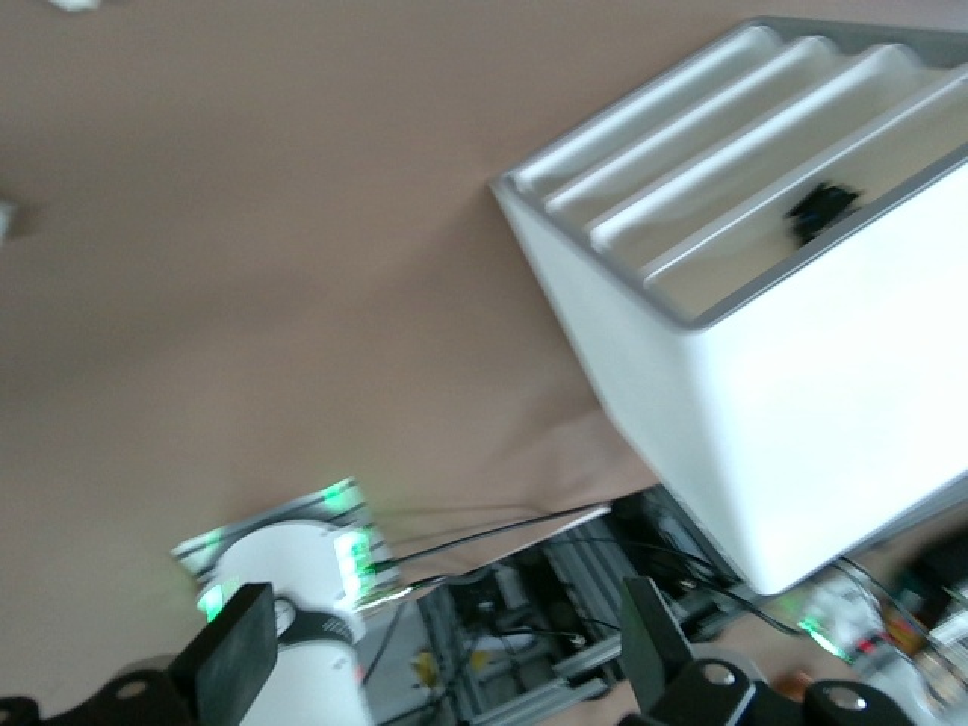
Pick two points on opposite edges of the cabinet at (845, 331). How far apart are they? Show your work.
Physical span: about 43.5 cm
Edge pixels: (694, 56), (935, 493)
Span in the image = sqrt((935 - 694)^2 + (493 - 56)^2) = 499 px
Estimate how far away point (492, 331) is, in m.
0.610
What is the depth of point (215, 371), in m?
0.520
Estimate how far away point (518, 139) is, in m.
0.505
